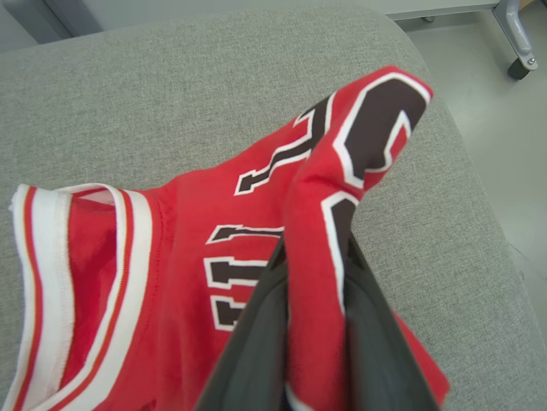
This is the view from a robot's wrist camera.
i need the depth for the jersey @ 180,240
17.1 centimetres
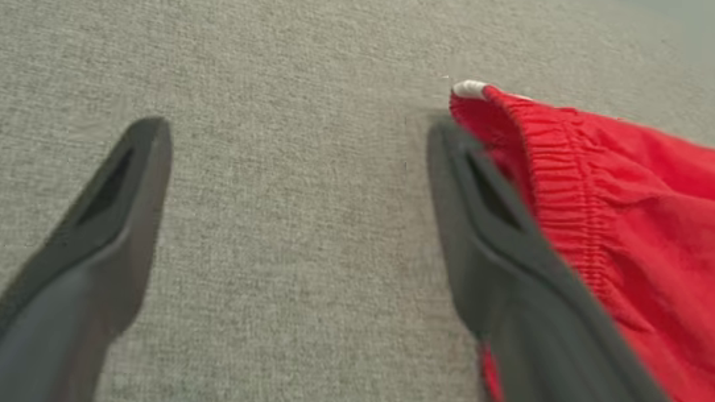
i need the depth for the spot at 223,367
17.1 centimetres
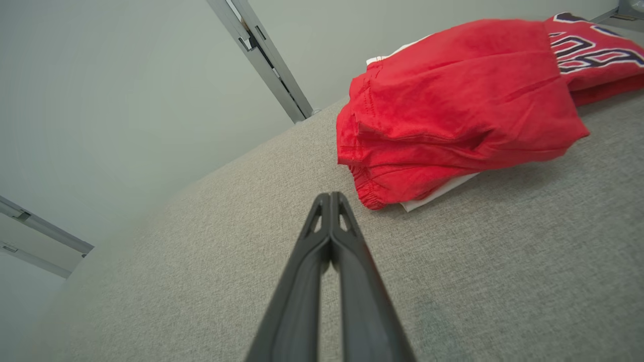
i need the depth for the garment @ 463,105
14.6 centimetres
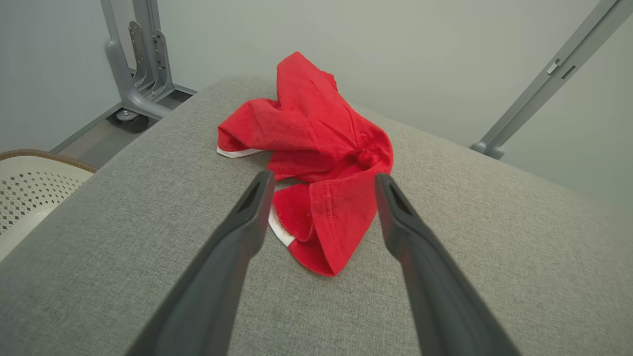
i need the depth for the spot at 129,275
17.8 centimetres
